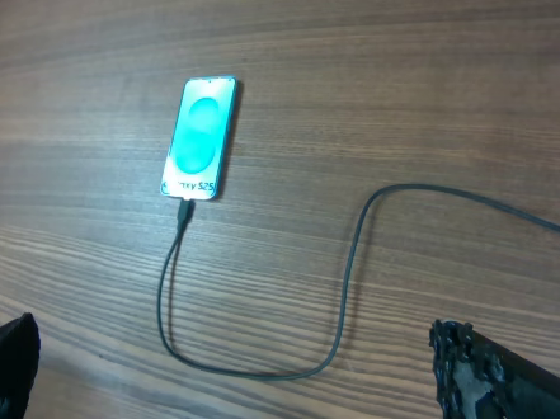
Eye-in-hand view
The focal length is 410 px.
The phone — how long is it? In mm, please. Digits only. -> 145
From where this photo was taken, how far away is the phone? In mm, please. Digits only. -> 457
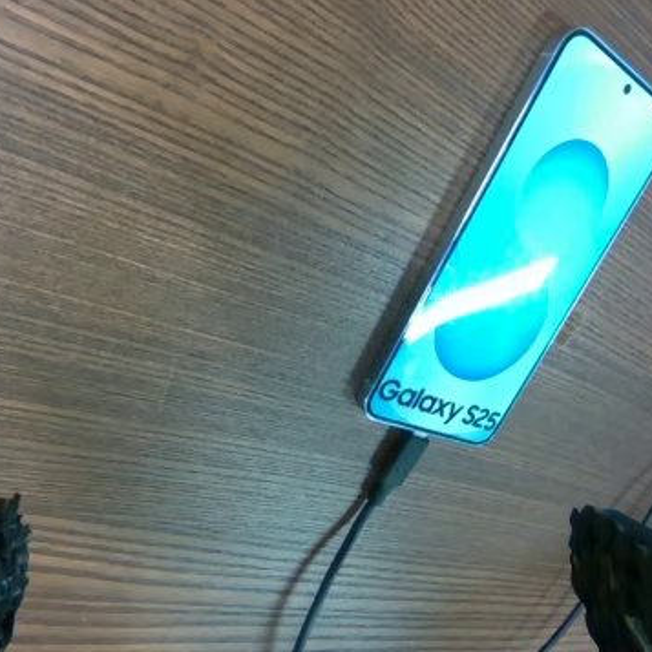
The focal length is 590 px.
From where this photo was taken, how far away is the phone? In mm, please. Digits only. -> 201
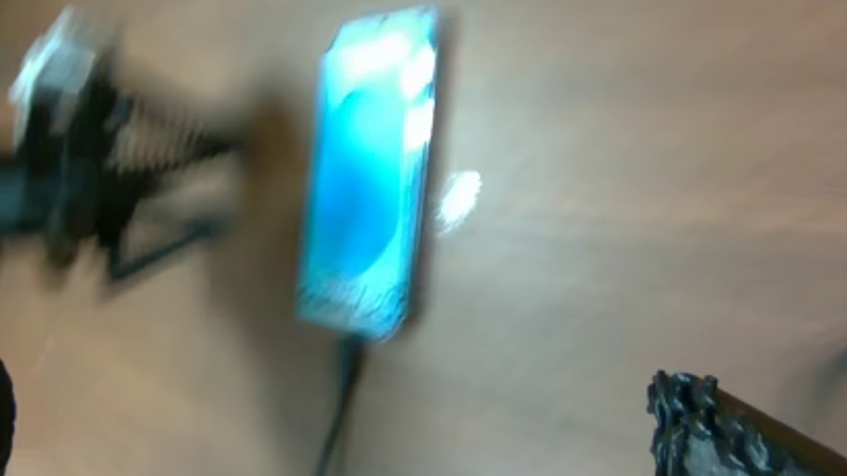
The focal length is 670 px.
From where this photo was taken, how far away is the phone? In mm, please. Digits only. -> 325
